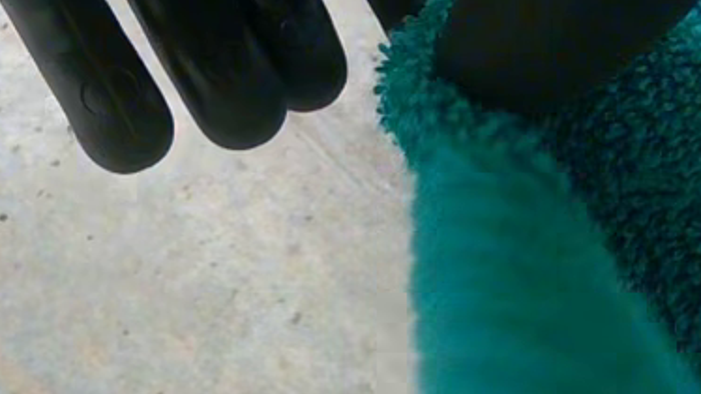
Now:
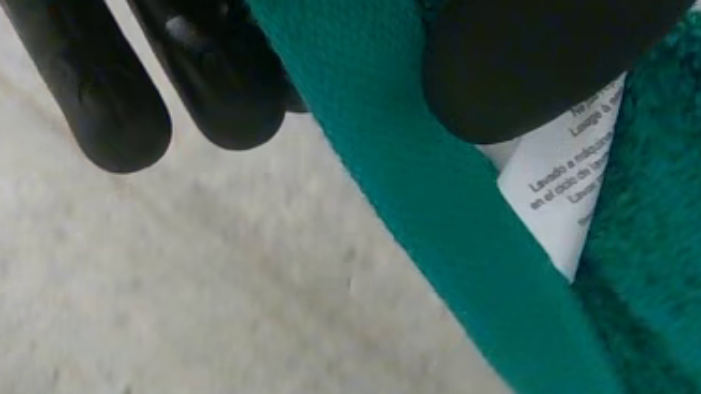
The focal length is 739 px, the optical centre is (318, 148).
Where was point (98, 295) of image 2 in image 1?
[273, 224]
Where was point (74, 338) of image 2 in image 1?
[250, 261]
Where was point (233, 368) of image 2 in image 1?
[395, 305]
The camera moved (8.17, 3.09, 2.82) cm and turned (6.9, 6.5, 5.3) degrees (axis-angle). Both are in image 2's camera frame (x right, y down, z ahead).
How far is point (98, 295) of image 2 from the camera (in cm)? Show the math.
Same point in image 1: (273, 224)
Lens distortion: small
Without the rotation = (273, 224) rotated by (-6.9, -6.5, -5.3) degrees = (198, 325)
Shift in x = 198 - 98 = 100 px
Pixels from centre = 198 - 318 = -120 px
Depth = (focal length * move right - pixels from centre * move ahead) / shift = (739 * 8.17 - (-120) * 2.82) / 100 = (6037.63 - (-338.4)) / 100 = 6376.03 / 100 = 63.8 cm
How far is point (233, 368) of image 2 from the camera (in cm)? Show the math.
Same point in image 1: (395, 305)
Lens distortion: small
Without the rotation = (395, 305) rotated by (-6.9, -6.5, -5.3) degrees = (331, 395)
Shift in x = 331 - 233 = 98 px
Pixels from centre = 331 - 318 = 13 px
Depth = (focal length * move right - pixels from centre * move ahead) / shift = (739 * 8.17 - 13 * 2.82) / 98 = (6037.63 - 36.66) / 98 = 6000.97 / 98 = 61.2 cm
